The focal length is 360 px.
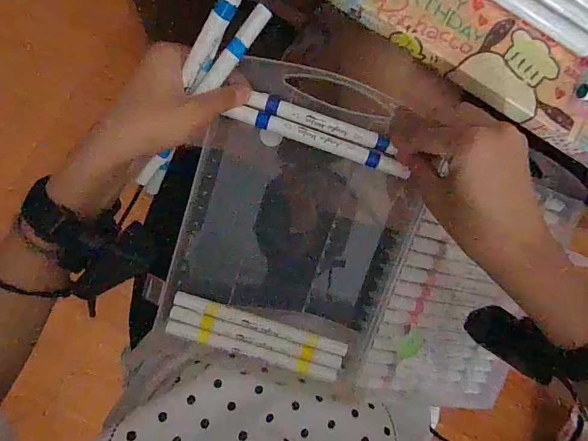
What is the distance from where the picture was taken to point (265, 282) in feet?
1.118

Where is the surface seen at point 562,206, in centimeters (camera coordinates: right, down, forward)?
(26.9, -1.4, 36.5)

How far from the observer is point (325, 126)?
11.78 inches

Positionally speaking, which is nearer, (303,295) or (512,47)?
(512,47)

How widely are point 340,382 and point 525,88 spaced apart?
28.7cm

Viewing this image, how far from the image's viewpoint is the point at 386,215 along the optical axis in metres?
0.319

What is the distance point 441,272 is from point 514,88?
0.160 meters

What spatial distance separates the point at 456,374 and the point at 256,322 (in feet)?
0.730

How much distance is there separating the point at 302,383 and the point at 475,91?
27.9 centimetres

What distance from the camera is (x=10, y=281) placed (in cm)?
24.9

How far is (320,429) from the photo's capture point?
0.320 meters

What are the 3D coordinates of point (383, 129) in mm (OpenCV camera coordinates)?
(73, -75, 298)

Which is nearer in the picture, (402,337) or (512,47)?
(512,47)

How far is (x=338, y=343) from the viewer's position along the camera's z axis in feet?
1.123

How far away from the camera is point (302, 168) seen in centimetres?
32.4

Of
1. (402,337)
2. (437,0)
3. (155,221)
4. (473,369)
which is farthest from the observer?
(473,369)

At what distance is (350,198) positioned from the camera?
326 millimetres

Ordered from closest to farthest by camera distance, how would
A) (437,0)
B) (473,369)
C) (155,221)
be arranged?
(437,0)
(155,221)
(473,369)

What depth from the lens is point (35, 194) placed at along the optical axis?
24.7 cm

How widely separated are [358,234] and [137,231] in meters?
0.193

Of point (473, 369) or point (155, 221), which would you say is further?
point (473, 369)

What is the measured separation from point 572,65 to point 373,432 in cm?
34.0

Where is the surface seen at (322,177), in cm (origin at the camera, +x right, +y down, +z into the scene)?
(2.5, -3.8, 32.6)
